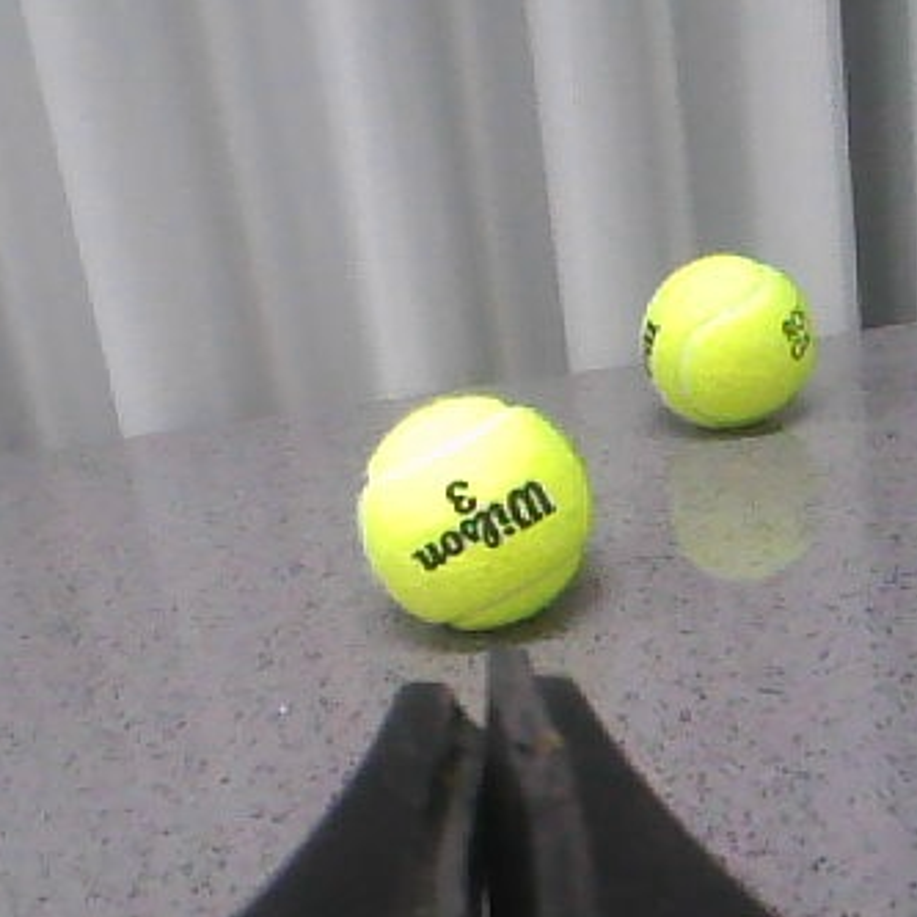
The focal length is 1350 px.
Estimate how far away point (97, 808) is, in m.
0.336
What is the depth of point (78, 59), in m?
0.619
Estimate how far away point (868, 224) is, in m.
0.683
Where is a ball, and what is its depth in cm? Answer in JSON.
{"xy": [472, 497], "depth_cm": 36.8}
